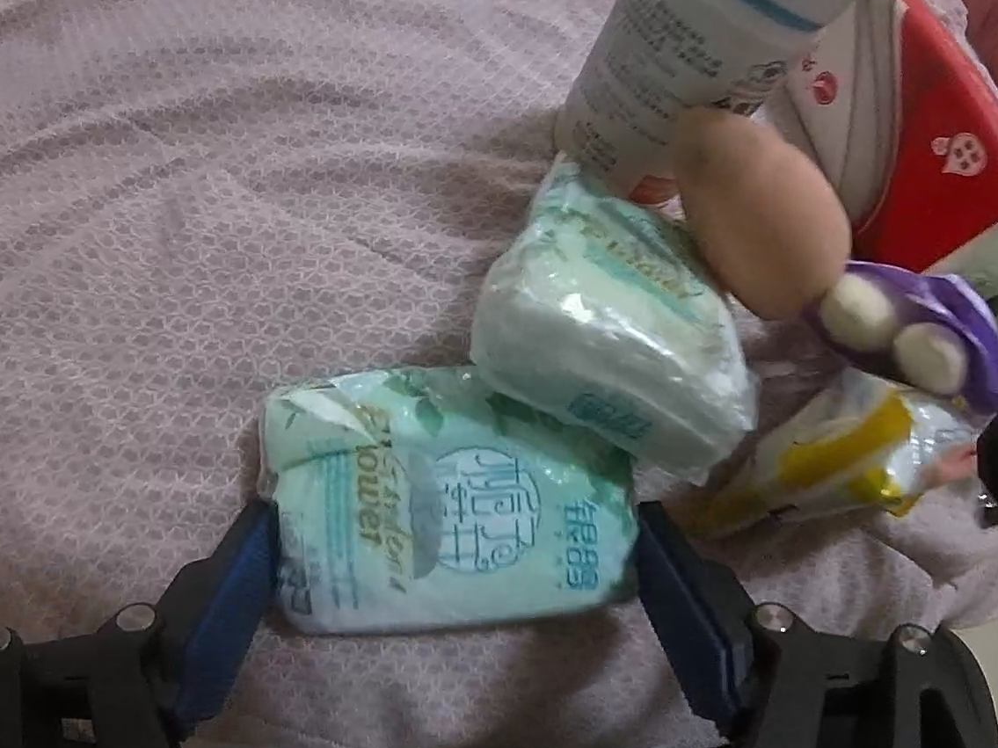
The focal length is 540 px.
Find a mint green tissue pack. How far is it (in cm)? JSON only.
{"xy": [448, 504], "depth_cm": 9.8}
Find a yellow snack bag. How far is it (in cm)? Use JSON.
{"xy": [834, 460], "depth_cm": 8.6}
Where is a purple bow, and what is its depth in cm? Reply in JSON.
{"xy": [922, 328], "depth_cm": 8.4}
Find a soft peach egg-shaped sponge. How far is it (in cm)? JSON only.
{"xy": [755, 214], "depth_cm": 10.4}
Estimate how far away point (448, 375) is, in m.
0.108
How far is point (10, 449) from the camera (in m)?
0.097
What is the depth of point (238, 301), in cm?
12.1
